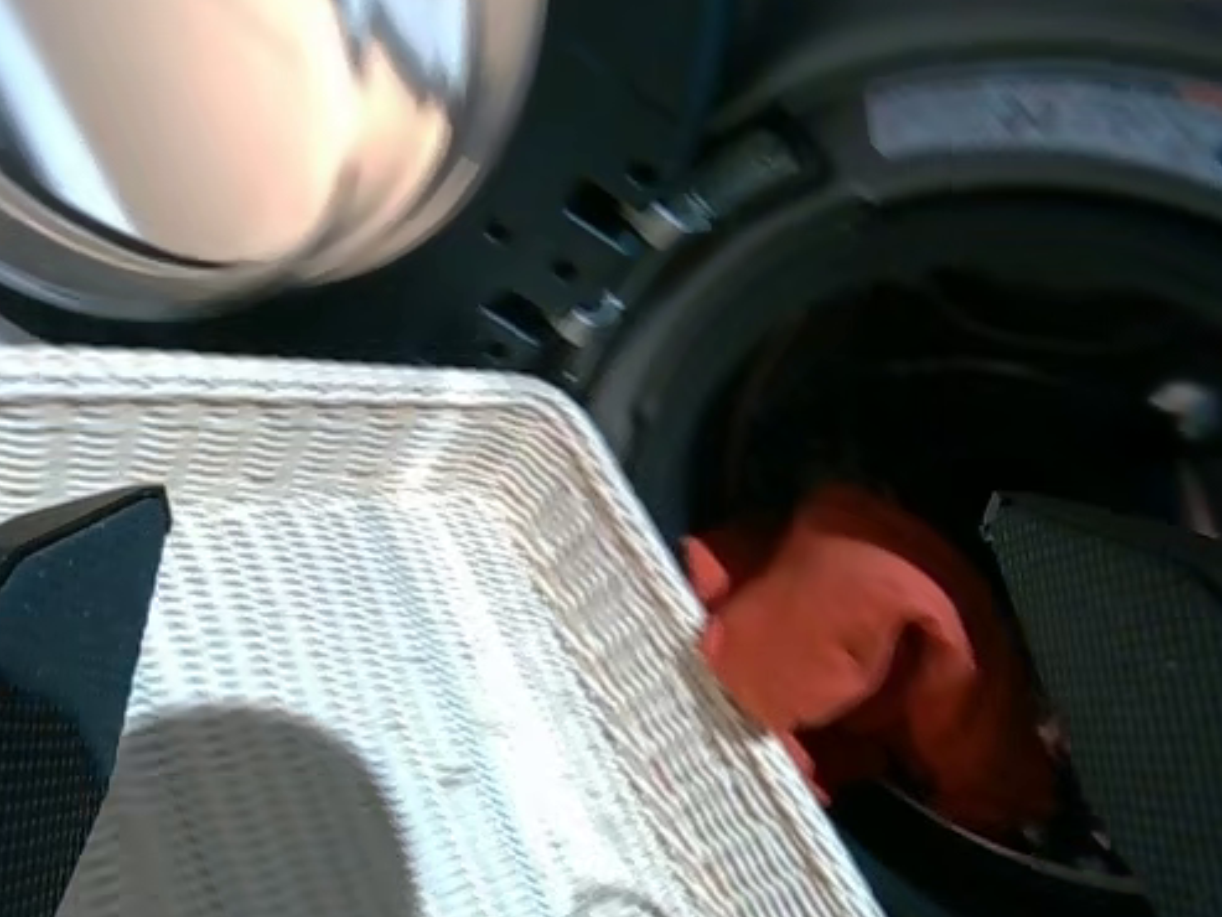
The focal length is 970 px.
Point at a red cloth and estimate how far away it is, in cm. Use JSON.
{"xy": [858, 635], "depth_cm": 38.3}
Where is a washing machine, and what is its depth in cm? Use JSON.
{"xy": [836, 147], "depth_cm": 35.8}
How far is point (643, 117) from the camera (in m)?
0.34
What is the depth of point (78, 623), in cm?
8.7
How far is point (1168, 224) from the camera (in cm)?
29.3
